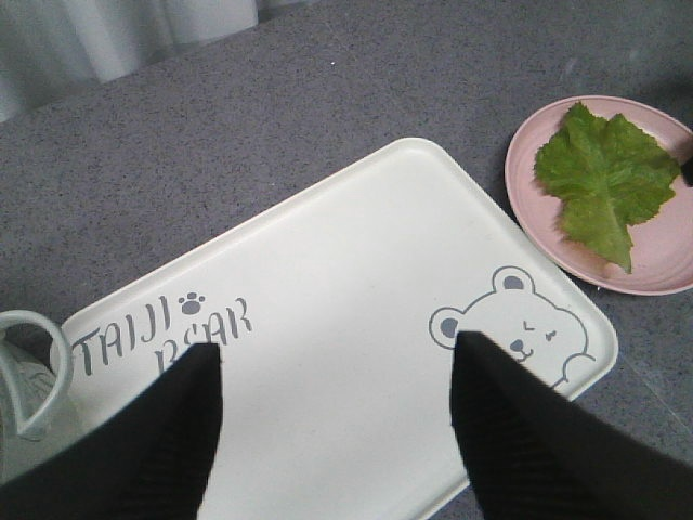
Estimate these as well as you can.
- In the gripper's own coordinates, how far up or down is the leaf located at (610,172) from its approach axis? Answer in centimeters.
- down by 5.2cm
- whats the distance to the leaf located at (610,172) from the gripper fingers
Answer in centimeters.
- roughly 44.4cm
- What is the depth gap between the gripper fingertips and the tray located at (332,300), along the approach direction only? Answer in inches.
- roughly 11.1in
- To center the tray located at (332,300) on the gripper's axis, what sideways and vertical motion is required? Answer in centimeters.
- right by 0.4cm, down by 13.6cm
